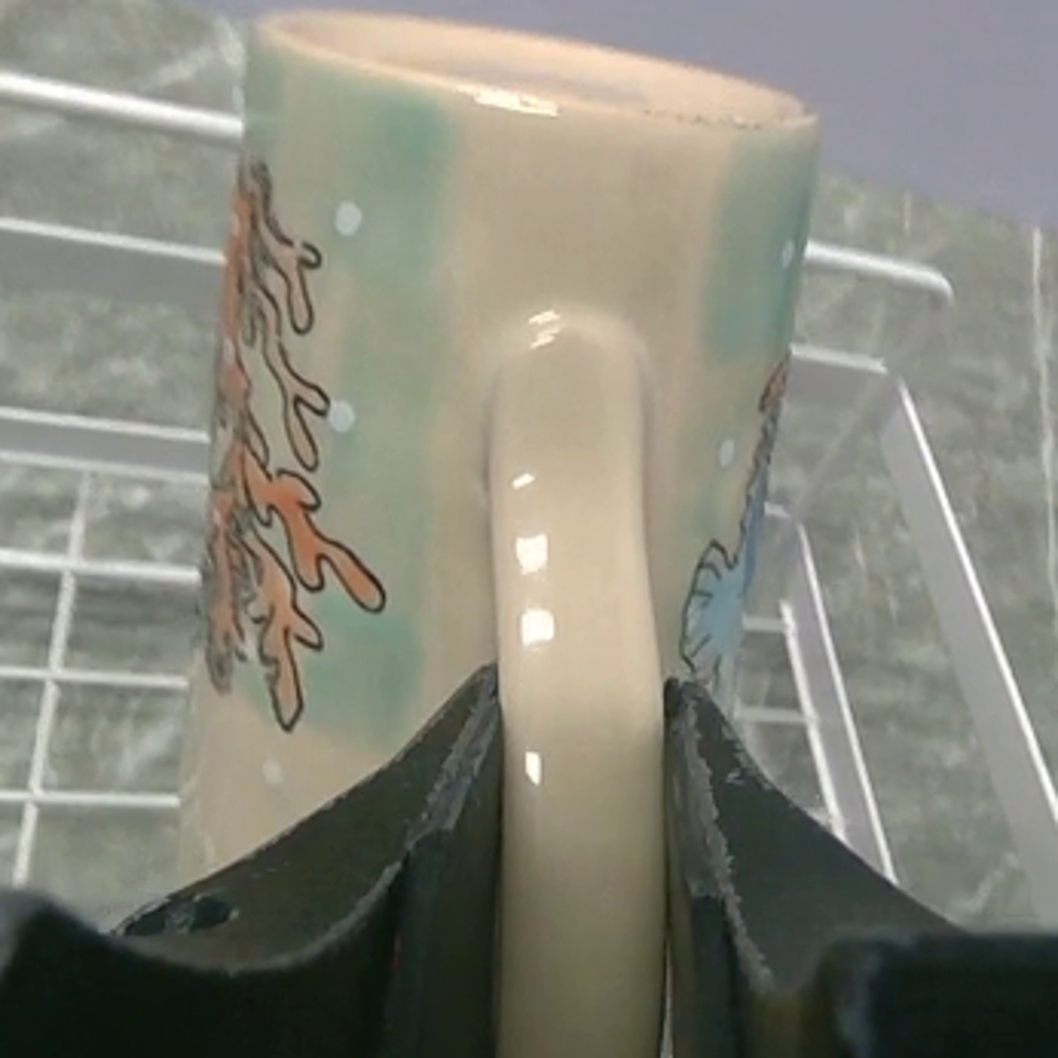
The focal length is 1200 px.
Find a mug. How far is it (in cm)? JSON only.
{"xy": [515, 252], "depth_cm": 13.1}
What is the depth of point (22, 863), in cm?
25.2
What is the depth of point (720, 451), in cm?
15.3
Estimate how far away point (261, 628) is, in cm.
15.6
